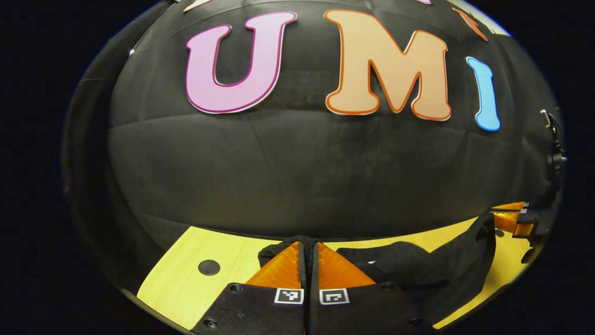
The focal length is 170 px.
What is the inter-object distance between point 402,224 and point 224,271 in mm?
460

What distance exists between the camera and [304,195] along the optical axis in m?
0.38

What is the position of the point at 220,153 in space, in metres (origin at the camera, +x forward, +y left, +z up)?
(0.364, 0.178, 0.035)

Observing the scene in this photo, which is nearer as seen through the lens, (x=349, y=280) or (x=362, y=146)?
(x=349, y=280)

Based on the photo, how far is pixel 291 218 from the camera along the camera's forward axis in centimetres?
40.2

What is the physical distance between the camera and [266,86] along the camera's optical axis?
1.008 feet

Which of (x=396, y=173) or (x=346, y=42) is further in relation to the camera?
(x=396, y=173)

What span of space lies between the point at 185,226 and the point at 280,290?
53.2 cm

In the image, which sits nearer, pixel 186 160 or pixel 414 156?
pixel 414 156

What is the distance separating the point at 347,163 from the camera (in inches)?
13.54

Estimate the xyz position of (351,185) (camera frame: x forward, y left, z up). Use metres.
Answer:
(0.360, -0.118, -0.046)

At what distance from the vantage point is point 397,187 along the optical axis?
34.6cm

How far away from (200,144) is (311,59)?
328 mm

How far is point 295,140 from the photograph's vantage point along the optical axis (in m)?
0.34

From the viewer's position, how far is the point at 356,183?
357 mm

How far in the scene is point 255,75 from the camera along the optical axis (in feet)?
0.99

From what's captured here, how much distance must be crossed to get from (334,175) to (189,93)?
0.43m
